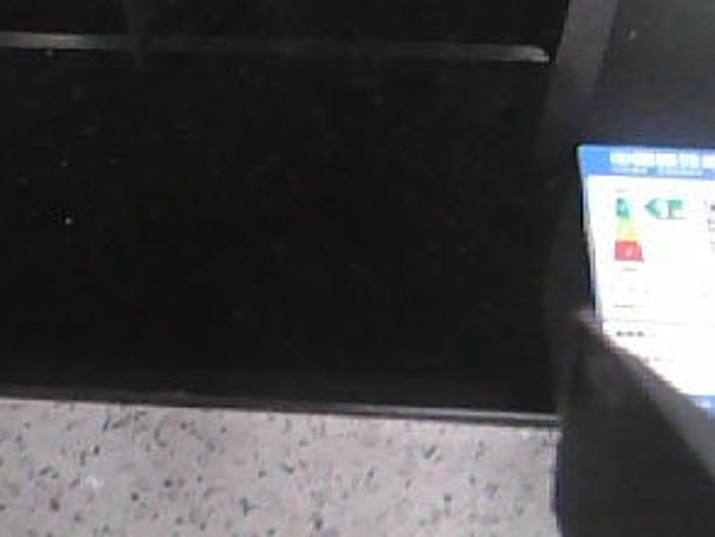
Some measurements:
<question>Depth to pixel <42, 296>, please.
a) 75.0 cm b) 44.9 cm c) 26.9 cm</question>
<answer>c) 26.9 cm</answer>
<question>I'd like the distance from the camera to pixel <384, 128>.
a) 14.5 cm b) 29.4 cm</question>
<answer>b) 29.4 cm</answer>
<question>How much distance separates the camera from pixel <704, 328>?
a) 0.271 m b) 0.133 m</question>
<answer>a) 0.271 m</answer>
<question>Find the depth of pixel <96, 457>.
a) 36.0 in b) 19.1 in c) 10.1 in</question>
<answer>c) 10.1 in</answer>
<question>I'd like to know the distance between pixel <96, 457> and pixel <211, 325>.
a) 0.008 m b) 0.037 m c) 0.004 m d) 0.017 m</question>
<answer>b) 0.037 m</answer>
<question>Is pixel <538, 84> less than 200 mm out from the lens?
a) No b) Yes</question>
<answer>a) No</answer>
